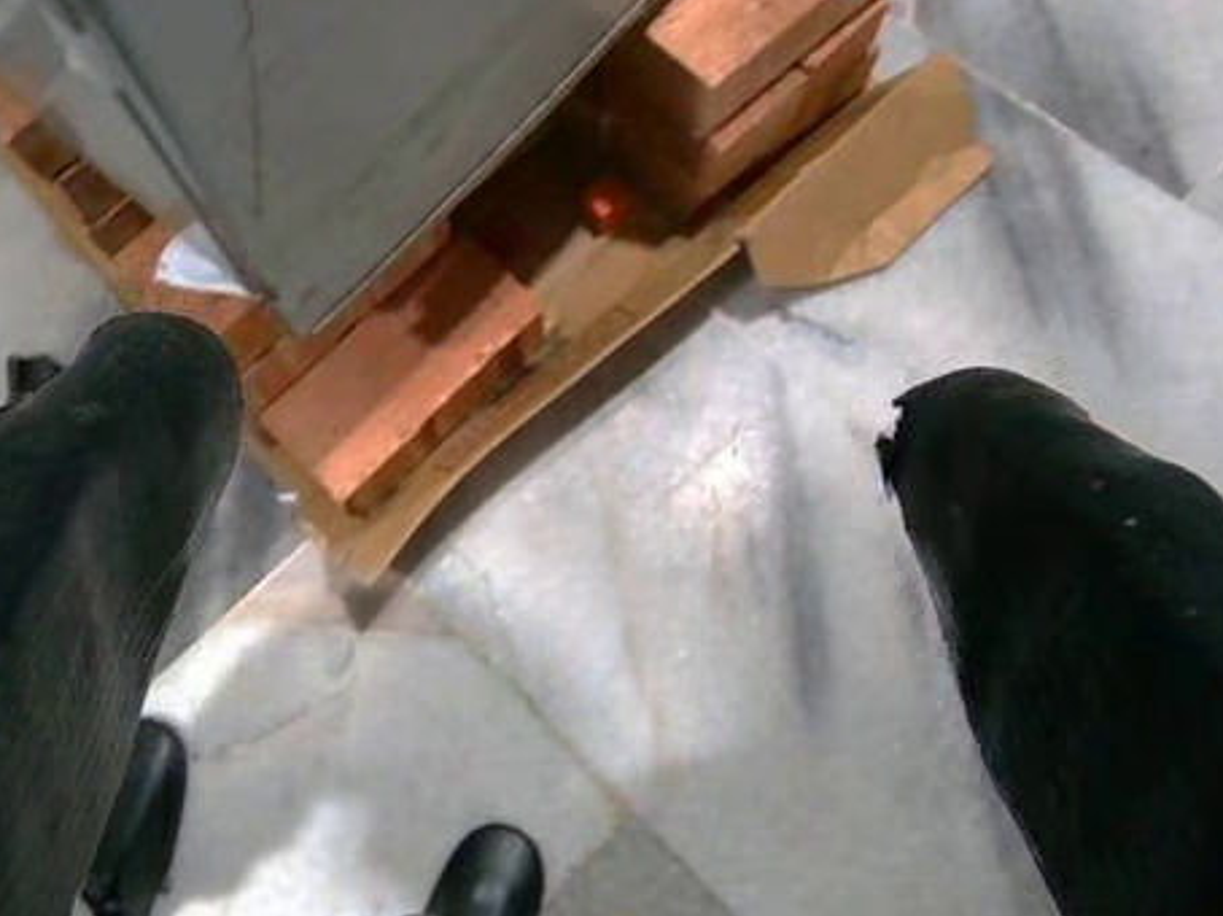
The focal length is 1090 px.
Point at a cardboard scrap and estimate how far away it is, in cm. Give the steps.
Pixel: (849, 200)
Edges: (822, 126), (912, 241)
Size in pixels = √((912 − 822)² + (241 − 126)²) = 146 px
Real size ≈ 11.3 cm
Distance = focal length × real size / size in pixels = 1090 × 11.3 / 146 = 84.4 cm
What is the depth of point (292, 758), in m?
0.710
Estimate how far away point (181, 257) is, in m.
0.640
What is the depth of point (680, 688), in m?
0.705
